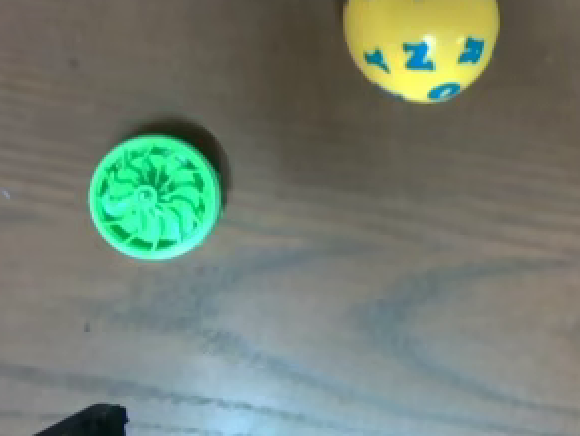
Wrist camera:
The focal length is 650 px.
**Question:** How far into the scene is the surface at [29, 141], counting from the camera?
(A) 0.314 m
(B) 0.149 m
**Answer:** (A) 0.314 m

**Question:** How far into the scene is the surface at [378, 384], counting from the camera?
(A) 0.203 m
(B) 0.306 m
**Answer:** (B) 0.306 m

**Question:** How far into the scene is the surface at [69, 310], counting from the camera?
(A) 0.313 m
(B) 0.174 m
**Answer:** (A) 0.313 m

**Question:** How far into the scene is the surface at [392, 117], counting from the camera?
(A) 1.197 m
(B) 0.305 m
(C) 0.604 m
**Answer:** (B) 0.305 m

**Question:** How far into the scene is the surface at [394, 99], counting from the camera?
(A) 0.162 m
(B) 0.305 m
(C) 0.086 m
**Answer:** (B) 0.305 m

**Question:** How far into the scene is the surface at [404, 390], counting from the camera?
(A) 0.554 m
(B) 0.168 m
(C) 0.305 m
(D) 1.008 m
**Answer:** (C) 0.305 m

